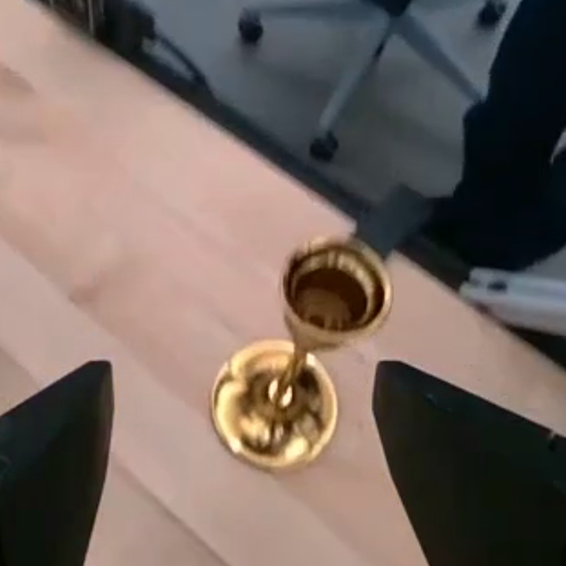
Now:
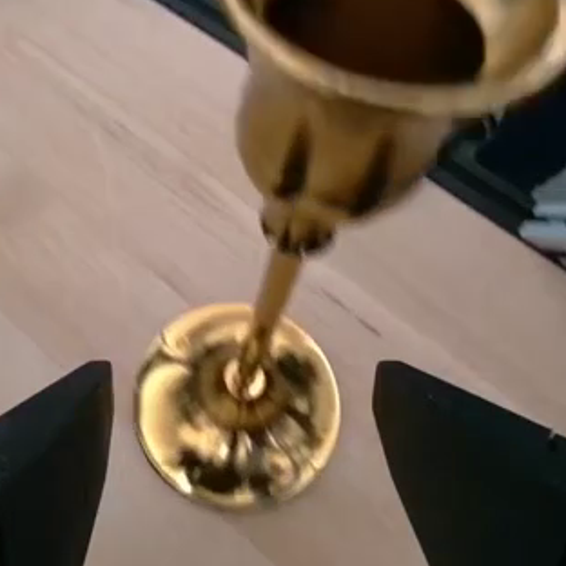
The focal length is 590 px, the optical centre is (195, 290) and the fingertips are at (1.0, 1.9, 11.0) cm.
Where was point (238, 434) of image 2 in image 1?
[275, 425]
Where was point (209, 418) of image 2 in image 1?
[258, 414]
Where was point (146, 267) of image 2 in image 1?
[215, 320]
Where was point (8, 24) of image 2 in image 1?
[115, 148]
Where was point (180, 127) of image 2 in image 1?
[237, 224]
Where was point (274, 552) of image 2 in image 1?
[301, 496]
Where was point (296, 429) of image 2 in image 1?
[311, 420]
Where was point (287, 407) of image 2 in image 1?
[305, 407]
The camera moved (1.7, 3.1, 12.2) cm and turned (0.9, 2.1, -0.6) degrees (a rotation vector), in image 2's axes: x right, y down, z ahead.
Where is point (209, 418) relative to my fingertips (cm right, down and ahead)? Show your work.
In image 1: (258, 414)
Lens distortion: small
Corrected for the turn = (258, 414) rotated by (-0.9, -2.1, 0.6) degrees = (235, 424)
Shift in x = 235 − 209 = 26 px
Pixels from centre = 235 − 195 = 40 px
Depth = (focal length × move right − pixels from centre × move ahead) / shift = (590 × 1.7 − 40 × 12.2) / 26 = (1003 − 488) / 26 = 515 / 26 = 19.8 cm
Right of the camera = (x − centre x) × depth / focal length = (209 − 195) × 19.8 / 590 = 0.5 cm
Down from the camera = (y − centre y) × depth / focal length = (418 − 290) × 19.8 / 590 = 4.3 cm
From the fingertips = (right, down, depth) − fingertips = (0.5, 4.3, 19.8) − (1.0, 1.9, 11.0) = (-0.5, 2.4, 8.8) cm
Between the fingers? no
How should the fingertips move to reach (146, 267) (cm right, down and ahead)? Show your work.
In image 1: (215, 320)
Lens distortion: small
Corrected for the turn = (215, 320) rotated by (-0.9, -2.1, 0.6) degrees = (193, 329)
Shift in y = 329 − 267 = 62 px
Pixels from centre = 329 − 290 = 39 px
Depth = (focal length × move down − pixels from centre × move ahead) / shift = (590 × 3.1 − 39 × 12.2) / 62 = (1829 − 475.8) / 62 = 1353.2 / 62 = 21.8 cm
Right of the camera = (x − centre x) × depth / focal length = (146 − 195) × 21.8 / 590 = -1.8 cm
Down from the camera = (y − centre y) × depth / focal length = (267 − 290) × 21.8 / 590 = -0.8 cm
From the fingertips = (right, down, depth) − fingertips = (-1.8, -0.8, 21.8) − (1.0, 1.9, 11.0) = (-2.8, -2.7, 10.8) cm
Between the fingers? no
